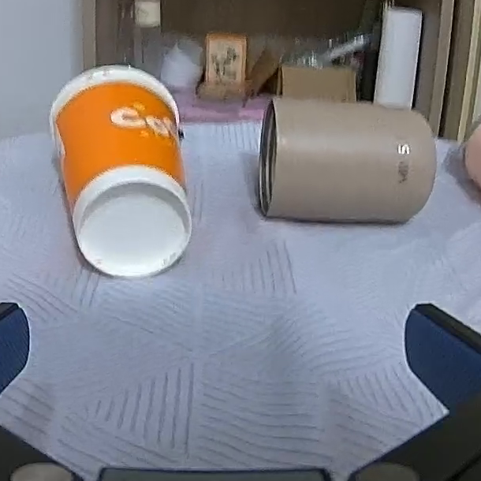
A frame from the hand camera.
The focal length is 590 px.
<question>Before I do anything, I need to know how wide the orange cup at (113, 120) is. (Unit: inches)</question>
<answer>~2.7 in</answer>
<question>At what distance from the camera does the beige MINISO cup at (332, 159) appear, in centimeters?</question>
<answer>~34.0 cm</answer>
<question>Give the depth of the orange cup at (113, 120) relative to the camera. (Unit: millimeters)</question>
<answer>~335 mm</answer>
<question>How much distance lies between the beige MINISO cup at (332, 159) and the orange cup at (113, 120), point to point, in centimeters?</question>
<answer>~12.9 cm</answer>
